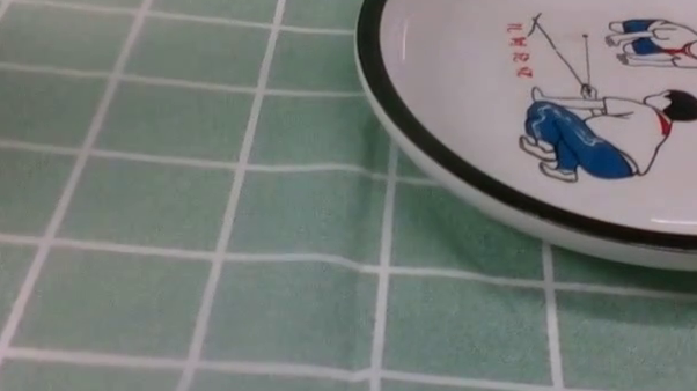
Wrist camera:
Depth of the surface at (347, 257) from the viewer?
Roughly 0.295m.

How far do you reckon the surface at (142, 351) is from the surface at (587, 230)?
Roughly 0.121m.

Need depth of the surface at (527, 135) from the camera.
Roughly 0.334m.

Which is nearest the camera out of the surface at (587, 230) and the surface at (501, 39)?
The surface at (587, 230).

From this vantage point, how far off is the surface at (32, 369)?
Roughly 0.259m.

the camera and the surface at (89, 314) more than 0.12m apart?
Yep.

